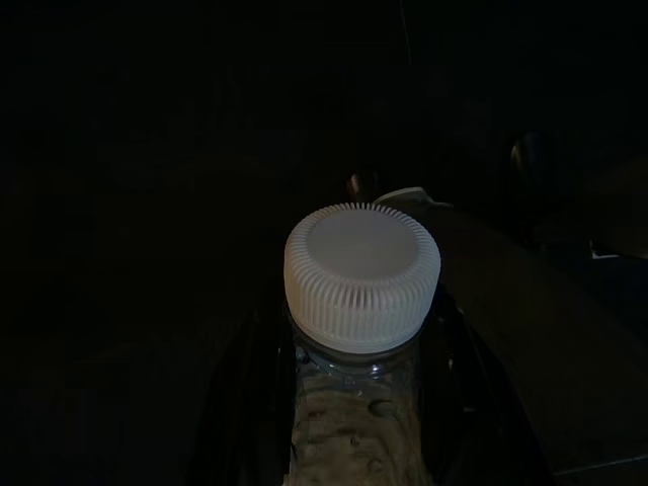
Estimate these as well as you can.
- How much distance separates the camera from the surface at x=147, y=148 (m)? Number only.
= 0.602
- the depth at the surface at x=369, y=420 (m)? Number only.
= 0.079
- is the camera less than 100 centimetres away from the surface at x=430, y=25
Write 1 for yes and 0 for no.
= 1
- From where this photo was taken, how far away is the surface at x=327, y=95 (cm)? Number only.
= 58.0
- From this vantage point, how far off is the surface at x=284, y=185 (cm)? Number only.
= 59.7
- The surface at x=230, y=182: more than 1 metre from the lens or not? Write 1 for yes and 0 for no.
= 0
